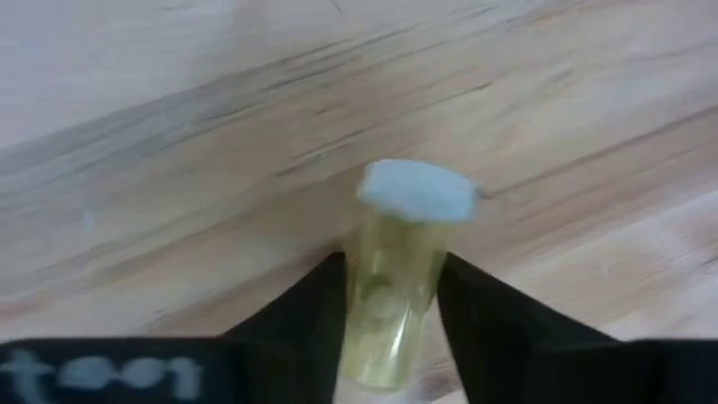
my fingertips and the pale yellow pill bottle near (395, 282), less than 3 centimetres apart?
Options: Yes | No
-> Yes
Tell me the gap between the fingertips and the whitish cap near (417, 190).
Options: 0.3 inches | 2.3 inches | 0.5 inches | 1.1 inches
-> 1.1 inches
